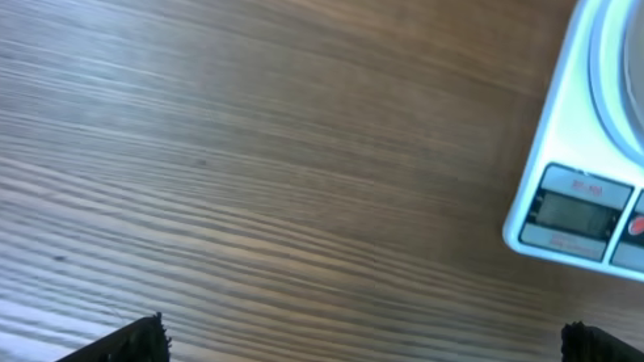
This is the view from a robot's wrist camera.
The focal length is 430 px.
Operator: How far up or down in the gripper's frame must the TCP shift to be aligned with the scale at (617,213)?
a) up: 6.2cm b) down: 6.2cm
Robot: b
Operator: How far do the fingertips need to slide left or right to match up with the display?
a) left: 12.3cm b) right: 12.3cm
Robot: b
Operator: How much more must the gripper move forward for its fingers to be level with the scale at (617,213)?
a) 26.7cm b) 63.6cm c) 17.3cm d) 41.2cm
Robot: c
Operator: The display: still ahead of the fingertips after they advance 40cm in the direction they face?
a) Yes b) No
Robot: b
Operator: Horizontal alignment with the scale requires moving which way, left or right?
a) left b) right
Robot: b
